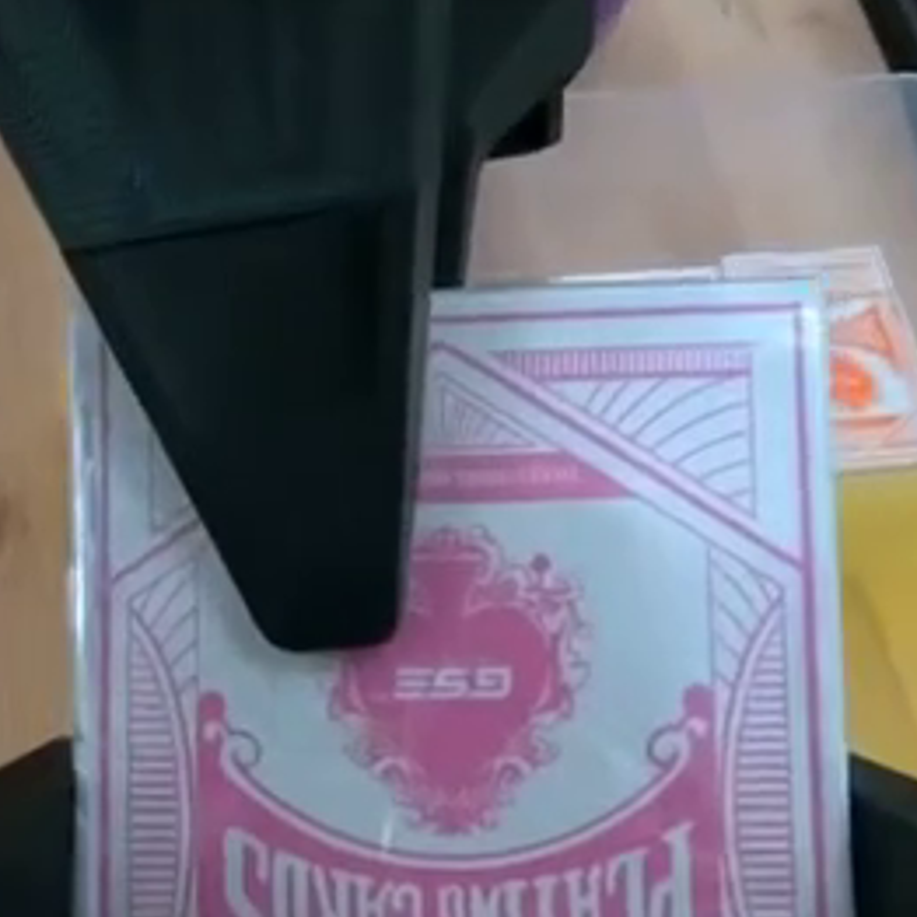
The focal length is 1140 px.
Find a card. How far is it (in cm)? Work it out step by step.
Pixel: (467, 915)
Endpoints: (78, 749), (841, 749)
Span in the image = 841 − 78 = 763 px
Physical span ≈ 6.3 cm
Distance from the camera = focal length × physical span / span in the image = 1140 × 6.3 / 763 = 9.4 cm
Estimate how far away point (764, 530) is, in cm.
9.3
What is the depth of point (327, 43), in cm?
8.2
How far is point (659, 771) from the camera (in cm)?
9.2
